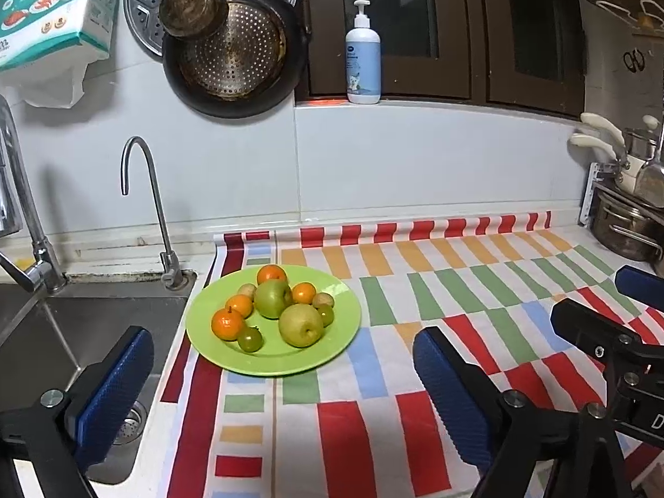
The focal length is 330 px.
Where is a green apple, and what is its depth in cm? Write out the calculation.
Pixel: (300, 324)
Endpoints: (278, 325), (324, 325)
Span in pixels = 324 - 278 = 46 px
Actual span: about 5.0 cm
Depth = focal length * actual span / span in pixels = 330 * 5.0 / 46 = 35.9 cm
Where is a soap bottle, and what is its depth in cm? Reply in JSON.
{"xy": [363, 43], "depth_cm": 46.8}
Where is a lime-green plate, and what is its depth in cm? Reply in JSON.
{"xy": [276, 358], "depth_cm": 34.4}
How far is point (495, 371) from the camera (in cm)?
29.5
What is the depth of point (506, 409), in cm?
6.0
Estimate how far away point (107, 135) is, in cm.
52.1
